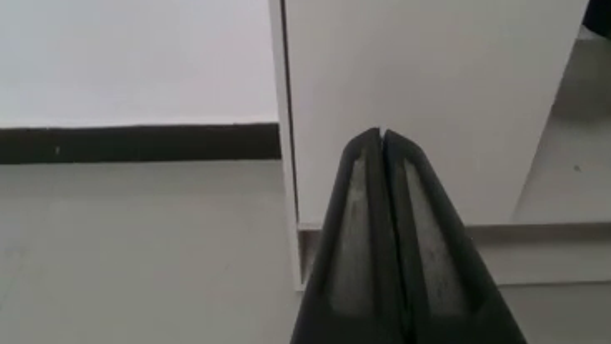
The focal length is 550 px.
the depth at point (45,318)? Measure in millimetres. 741
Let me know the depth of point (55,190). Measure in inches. 35.5
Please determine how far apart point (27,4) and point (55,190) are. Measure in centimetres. 29.6
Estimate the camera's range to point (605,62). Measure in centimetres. 79.7
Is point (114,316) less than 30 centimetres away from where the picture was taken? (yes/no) No.
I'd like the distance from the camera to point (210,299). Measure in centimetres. 74.9
